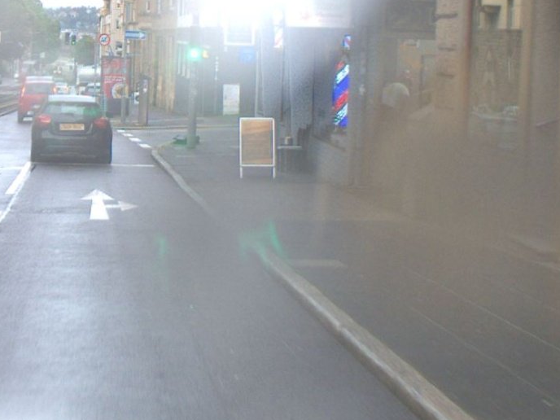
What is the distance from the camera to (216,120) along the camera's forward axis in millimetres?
47090

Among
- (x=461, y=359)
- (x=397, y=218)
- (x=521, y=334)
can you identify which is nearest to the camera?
(x=461, y=359)

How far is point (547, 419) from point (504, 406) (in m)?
0.24

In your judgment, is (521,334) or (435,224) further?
(435,224)

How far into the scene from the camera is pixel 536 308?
9605 mm

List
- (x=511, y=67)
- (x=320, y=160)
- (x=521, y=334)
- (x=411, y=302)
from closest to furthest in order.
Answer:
(x=521, y=334) < (x=411, y=302) < (x=511, y=67) < (x=320, y=160)

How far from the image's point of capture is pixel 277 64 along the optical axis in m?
30.0

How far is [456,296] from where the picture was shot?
10148mm

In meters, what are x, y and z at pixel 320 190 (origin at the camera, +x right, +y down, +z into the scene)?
(0.63, -0.29, 21.26)

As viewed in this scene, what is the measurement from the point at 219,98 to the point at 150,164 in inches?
808

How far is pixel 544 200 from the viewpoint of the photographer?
1345 centimetres

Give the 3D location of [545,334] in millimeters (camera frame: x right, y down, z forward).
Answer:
(1658, 740, 8623)

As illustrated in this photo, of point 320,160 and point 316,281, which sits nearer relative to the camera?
point 316,281

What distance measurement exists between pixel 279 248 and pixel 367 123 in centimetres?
925

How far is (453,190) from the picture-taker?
633 inches

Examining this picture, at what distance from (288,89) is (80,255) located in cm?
1670

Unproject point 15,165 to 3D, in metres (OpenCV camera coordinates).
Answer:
(-5.50, -0.86, 27.10)

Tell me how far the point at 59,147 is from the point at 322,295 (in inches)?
716

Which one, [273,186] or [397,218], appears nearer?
[397,218]

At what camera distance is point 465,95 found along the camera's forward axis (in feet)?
51.5

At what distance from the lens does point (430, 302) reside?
32.0ft

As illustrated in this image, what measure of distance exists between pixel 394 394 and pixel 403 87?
16707 millimetres

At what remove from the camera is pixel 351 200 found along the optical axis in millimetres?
19882
